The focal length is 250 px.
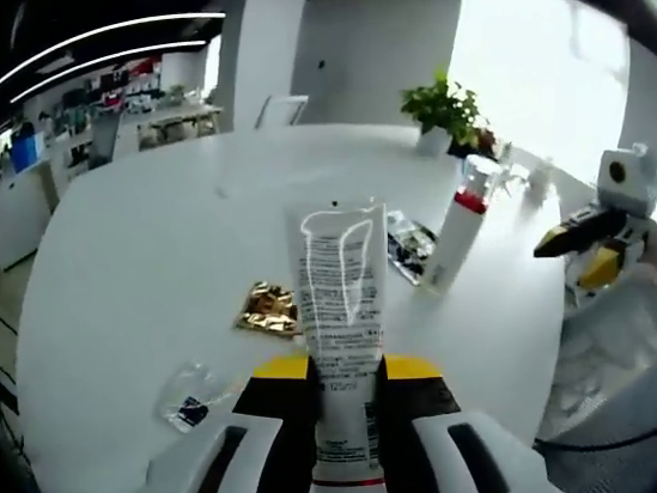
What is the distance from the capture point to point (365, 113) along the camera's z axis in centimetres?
249.4

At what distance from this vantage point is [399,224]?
1.364ft

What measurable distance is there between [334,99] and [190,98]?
9.158ft

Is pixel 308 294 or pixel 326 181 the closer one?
pixel 308 294

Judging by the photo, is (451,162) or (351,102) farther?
(351,102)

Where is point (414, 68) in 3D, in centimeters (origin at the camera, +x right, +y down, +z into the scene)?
(82.6, -173.4, 192.7)

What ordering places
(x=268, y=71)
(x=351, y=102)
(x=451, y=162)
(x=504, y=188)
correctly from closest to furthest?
1. (x=504, y=188)
2. (x=451, y=162)
3. (x=268, y=71)
4. (x=351, y=102)

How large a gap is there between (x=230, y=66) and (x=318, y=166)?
7.644 feet

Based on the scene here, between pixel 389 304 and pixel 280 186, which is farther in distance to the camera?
pixel 280 186

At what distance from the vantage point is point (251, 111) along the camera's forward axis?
2.336 meters

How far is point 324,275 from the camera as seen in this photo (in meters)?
0.106

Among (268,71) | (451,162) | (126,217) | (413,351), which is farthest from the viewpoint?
(268,71)

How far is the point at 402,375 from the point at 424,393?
0.013 metres

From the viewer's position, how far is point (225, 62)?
1.998 metres

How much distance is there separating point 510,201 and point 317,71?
9.528 feet

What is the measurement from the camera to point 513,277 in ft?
1.087

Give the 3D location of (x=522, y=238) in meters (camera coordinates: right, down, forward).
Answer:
(0.429, -0.017, 0.444)

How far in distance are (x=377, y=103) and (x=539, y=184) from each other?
6.963 ft

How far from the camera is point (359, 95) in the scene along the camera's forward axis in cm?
243.4

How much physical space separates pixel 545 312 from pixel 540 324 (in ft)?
0.117

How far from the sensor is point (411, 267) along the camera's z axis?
0.325m

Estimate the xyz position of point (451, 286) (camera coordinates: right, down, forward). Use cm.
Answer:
(16.2, 5.3, 30.4)

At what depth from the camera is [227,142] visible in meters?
0.784
